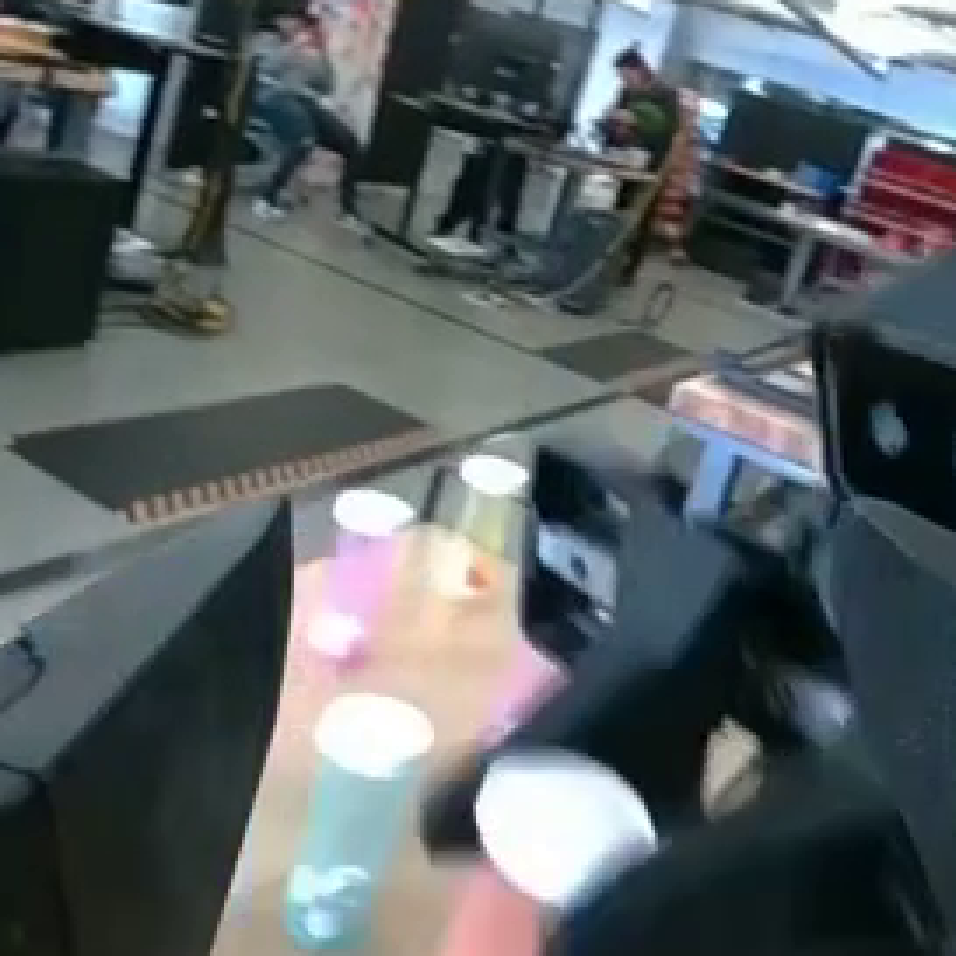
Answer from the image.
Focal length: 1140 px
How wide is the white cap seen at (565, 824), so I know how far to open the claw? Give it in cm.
The white cap seen at (565, 824) is approximately 2.5 centimeters in width.
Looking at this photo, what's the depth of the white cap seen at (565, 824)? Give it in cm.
The distance from the camera to the white cap seen at (565, 824) is 17.2 centimeters.
